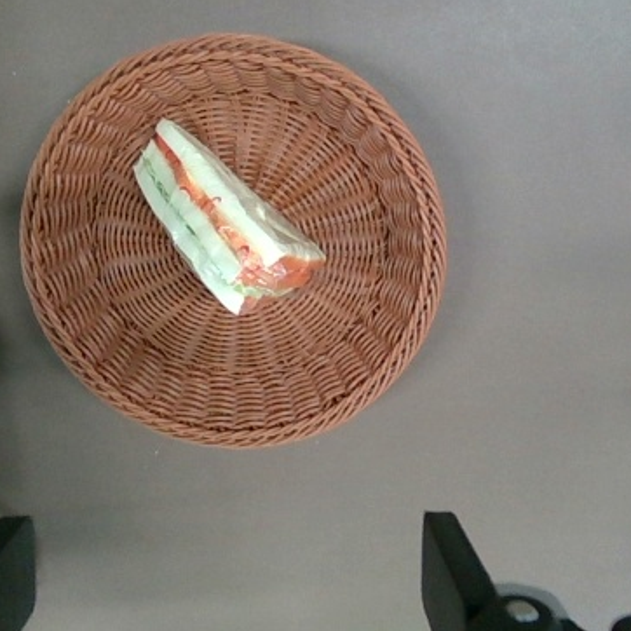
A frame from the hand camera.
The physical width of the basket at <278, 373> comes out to 11.5 in.
